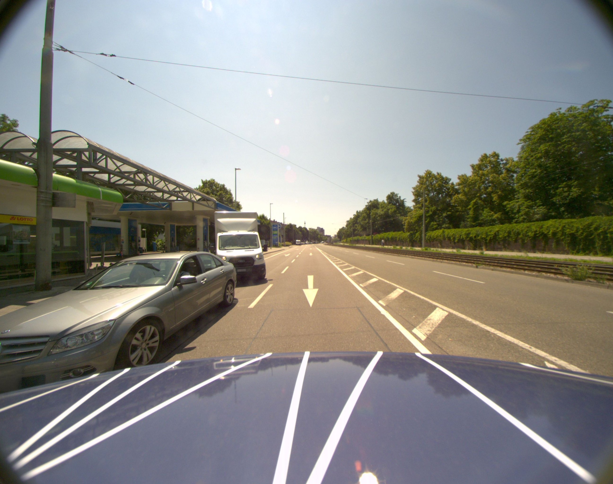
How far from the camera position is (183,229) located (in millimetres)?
53094

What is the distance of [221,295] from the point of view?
16.4 feet

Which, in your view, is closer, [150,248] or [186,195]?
[186,195]

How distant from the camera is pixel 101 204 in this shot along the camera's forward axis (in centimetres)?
914

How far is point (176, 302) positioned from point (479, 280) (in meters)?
10.6

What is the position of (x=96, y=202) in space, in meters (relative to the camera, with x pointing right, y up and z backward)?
(-8.70, 1.70, -8.85)

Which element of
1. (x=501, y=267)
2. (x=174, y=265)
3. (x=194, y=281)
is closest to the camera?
(x=174, y=265)

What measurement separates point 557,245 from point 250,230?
84.0 ft

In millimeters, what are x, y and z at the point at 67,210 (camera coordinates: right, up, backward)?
(-7969, 1122, -7152)

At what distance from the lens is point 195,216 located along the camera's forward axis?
24.9 metres

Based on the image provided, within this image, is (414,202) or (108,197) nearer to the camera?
(108,197)

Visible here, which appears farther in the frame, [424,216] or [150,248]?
[150,248]

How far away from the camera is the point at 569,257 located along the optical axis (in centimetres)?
1612

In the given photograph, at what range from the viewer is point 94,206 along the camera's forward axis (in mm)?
9775

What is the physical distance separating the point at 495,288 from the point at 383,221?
207 ft

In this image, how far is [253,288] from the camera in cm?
810

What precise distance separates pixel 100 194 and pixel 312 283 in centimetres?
948

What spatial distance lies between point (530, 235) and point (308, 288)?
2480 cm

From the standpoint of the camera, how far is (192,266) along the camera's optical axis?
14.2 ft

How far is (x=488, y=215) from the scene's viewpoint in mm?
33206

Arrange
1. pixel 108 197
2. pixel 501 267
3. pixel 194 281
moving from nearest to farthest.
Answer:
pixel 194 281
pixel 108 197
pixel 501 267

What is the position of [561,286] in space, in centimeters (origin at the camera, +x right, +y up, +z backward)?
(889, -148, -753)

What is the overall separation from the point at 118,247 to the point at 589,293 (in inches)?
1678
